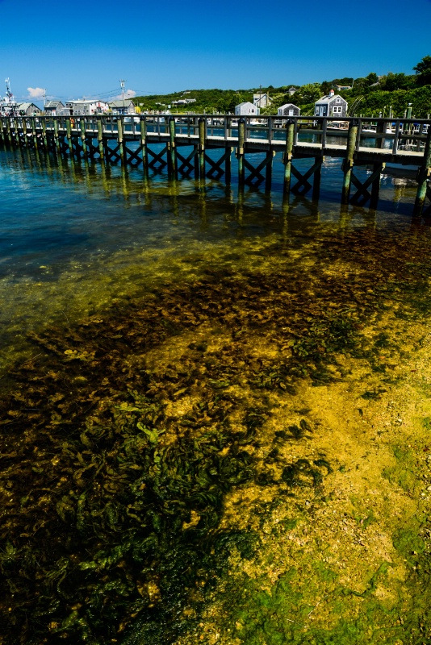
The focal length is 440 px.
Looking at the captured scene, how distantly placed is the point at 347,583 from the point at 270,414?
2493 mm

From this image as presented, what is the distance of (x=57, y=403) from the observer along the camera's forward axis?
6.43m

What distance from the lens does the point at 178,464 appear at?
525cm

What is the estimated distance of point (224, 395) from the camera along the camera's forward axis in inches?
254

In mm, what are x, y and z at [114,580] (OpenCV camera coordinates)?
(-903, 2306, 3924)

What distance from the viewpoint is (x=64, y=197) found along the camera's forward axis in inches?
896

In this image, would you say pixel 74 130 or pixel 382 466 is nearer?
pixel 382 466

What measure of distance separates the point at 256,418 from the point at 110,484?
206 centimetres

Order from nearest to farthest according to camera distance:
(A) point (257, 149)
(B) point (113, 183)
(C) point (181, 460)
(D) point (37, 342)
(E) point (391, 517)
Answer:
1. (E) point (391, 517)
2. (C) point (181, 460)
3. (D) point (37, 342)
4. (A) point (257, 149)
5. (B) point (113, 183)

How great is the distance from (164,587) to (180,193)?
69.4ft

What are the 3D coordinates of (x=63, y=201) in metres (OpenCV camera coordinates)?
(-7.51, -6.00, 21.73)

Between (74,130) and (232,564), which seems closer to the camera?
(232,564)

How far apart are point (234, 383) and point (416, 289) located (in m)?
5.85

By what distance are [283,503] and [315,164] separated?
18.0 m

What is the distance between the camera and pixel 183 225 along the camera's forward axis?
1641cm

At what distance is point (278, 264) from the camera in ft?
39.6

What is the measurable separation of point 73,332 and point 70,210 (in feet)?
42.2

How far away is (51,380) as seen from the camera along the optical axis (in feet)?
22.9

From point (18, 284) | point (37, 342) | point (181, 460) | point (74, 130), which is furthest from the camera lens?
point (74, 130)

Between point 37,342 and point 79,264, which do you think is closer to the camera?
point 37,342

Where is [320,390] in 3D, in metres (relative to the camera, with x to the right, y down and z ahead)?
(1.56, 1.01, 6.51)

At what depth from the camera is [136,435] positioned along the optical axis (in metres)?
5.72

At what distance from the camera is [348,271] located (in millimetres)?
11492
